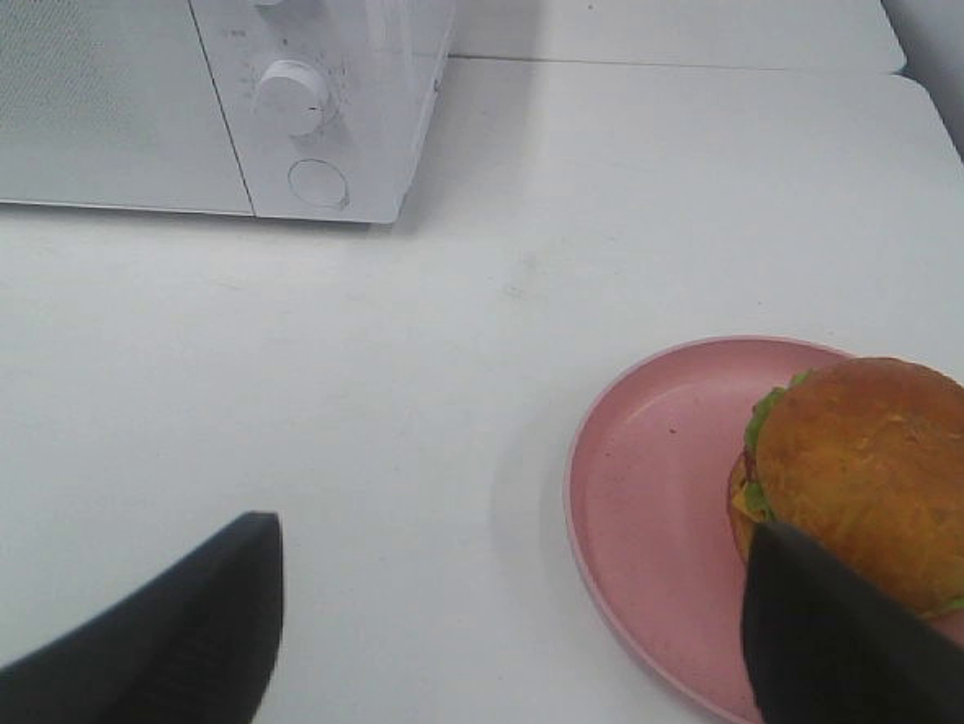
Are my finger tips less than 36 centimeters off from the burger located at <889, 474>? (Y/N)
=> Y
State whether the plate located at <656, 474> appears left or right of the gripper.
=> Right
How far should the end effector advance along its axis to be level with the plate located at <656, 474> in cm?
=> 25.8 centimeters
